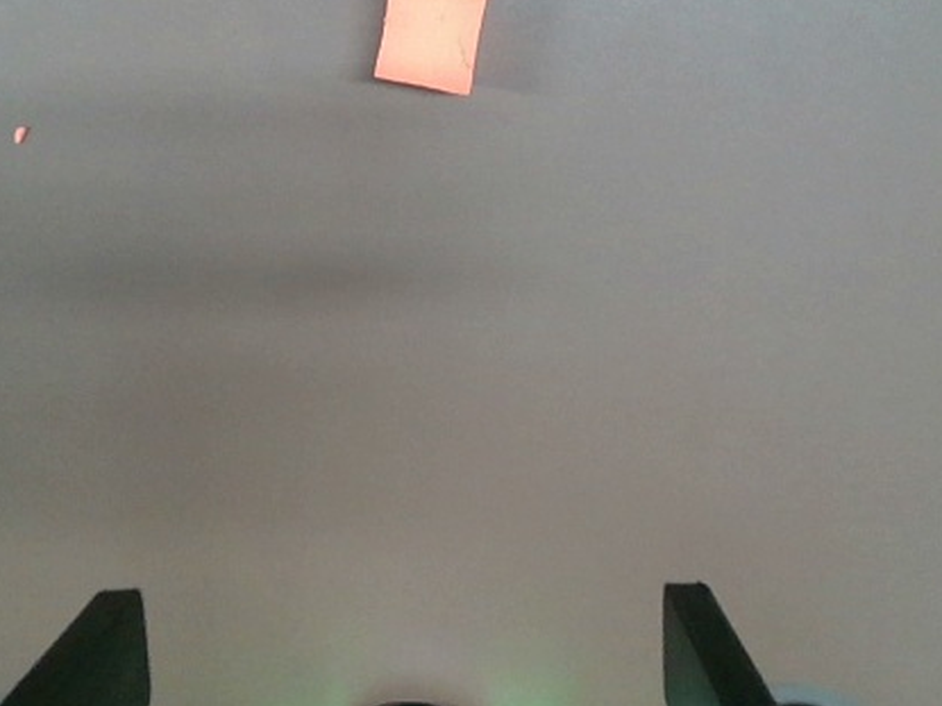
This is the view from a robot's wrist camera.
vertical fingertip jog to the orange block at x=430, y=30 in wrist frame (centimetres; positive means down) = -16.8
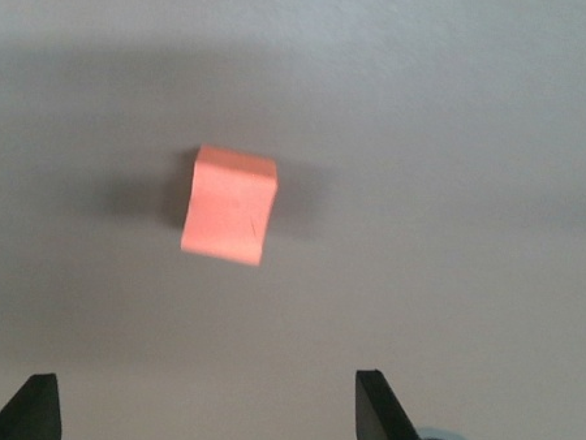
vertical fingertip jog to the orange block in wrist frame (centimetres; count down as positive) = -3.2
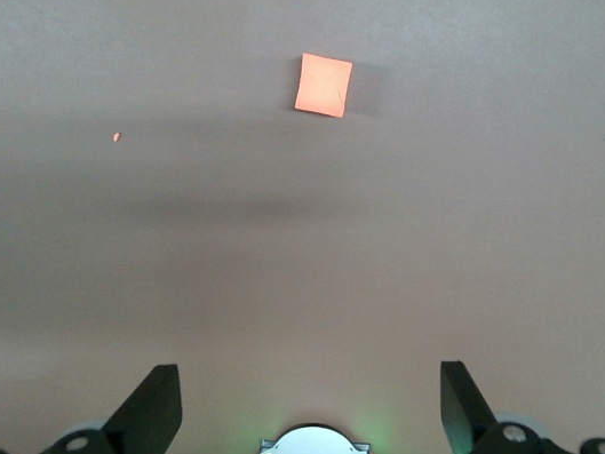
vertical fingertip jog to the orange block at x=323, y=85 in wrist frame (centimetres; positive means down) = -16.6
